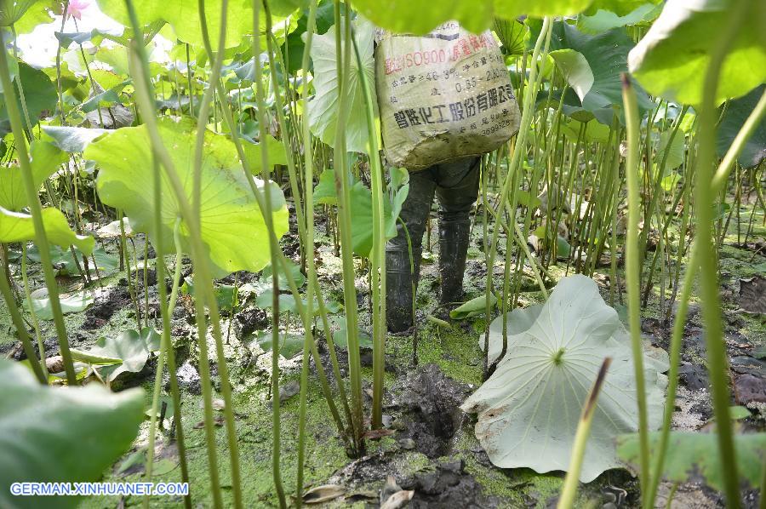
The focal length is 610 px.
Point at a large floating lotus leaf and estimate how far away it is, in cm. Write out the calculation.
Position in the image: (563, 386)
Edges: (507, 467), (613, 309)
Apparent size = sqrt((613 - 507)^2 + (467 - 309)^2) = 190 px
Real size: about 54.2 cm
Distance = focal length * real size / apparent size = 610 * 54.2 / 190 = 174.0 cm
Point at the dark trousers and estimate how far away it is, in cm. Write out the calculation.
Position in the image: (450, 235)
Edges: (394, 330), (464, 158)
Apparent size = sqrt((464 - 394)^2 + (330 - 158)^2) = 186 px
Real size: about 71.2 cm
Distance = focal length * real size / apparent size = 610 * 71.2 / 186 = 233.5 cm
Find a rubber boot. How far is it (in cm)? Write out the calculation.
Position in the image: (453, 258)
Edges: (449, 302), (455, 220)
Apparent size = sqrt((455 - 449)^2 + (302 - 220)^2) = 82 px
Real size: about 34.3 cm
Distance = focal length * real size / apparent size = 610 * 34.3 / 82 = 255.2 cm
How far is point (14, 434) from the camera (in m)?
0.79
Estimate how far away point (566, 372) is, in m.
1.74
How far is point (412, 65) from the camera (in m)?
1.89
